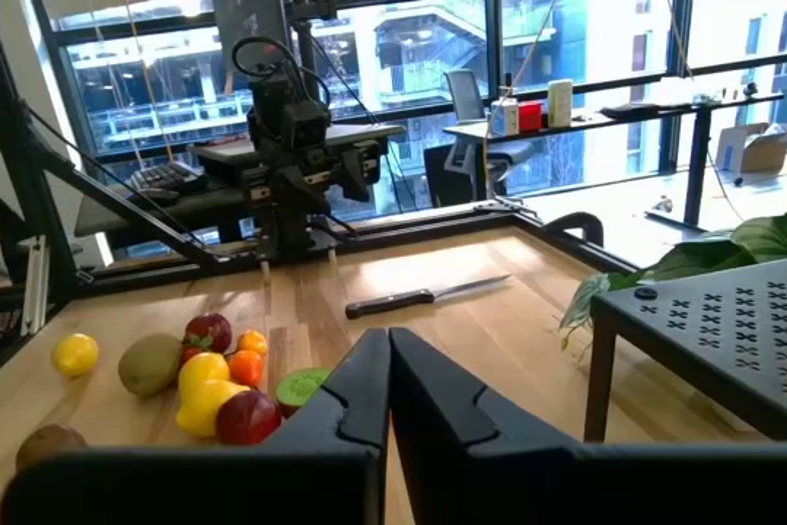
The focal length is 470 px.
Moving from the leafy plant to the dark red apple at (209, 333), does the horizontal pixel coordinate increase?
No.
If someone pokes the left side of the dark red apple from the camera's perspective, does it slide farther or closer with respect to the leafy plant?
Closer.
Scanning this photo from bottom to top, which of the dark red apple or the fruit at (249, 414) do you reach last?
The dark red apple.
A stop to keep the fruit at (249, 414) from being shoved away by the gripper should go on which side of the fruit at (249, 414), left or right, in the camera's view?
Left.
